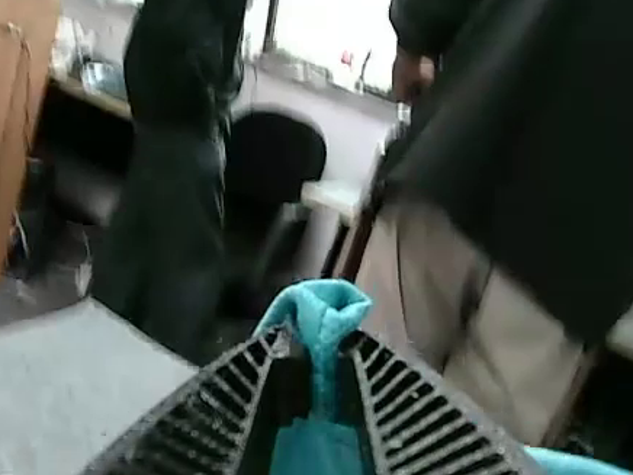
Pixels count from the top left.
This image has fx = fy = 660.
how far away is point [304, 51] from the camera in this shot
2.29m
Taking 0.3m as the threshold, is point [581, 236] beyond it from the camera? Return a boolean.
true
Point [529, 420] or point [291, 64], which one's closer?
point [529, 420]
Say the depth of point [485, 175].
0.74m
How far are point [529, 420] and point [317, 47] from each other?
1.69m
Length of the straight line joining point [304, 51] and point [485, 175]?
1.67m
